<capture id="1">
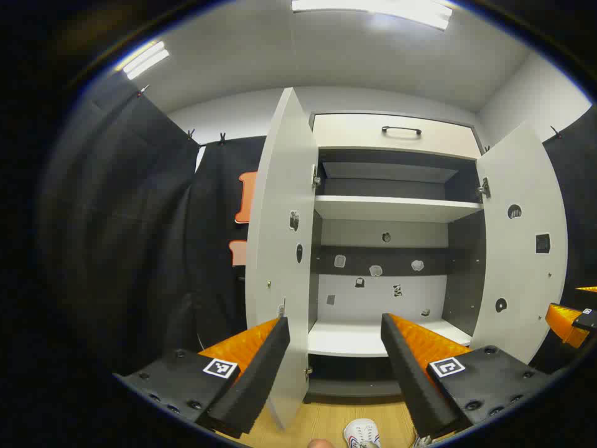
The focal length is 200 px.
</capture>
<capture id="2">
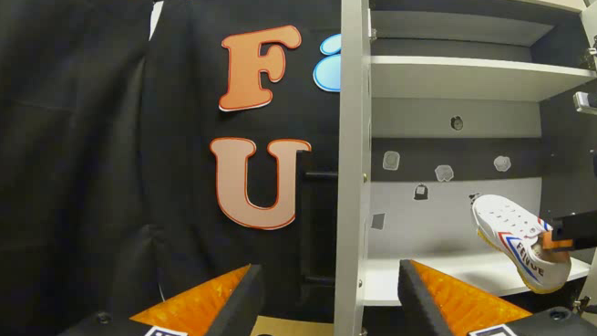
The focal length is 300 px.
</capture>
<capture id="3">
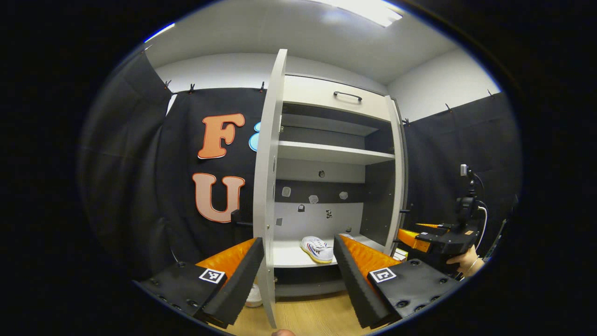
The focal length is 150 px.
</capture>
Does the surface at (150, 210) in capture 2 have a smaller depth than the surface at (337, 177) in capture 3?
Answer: No
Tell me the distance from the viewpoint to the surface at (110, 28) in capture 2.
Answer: 0.719 m
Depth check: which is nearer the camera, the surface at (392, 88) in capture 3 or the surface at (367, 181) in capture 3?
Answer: The surface at (367, 181) in capture 3
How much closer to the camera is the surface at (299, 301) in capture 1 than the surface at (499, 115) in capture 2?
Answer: 0.189 m
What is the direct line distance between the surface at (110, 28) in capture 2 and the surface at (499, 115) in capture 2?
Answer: 1.202 m
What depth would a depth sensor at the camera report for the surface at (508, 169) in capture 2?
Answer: 0.575 m
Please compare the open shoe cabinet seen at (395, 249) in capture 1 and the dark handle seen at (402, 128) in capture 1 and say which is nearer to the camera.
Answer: The dark handle
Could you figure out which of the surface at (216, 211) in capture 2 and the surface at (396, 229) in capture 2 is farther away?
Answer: The surface at (216, 211) in capture 2
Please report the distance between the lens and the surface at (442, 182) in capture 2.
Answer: 0.616 m
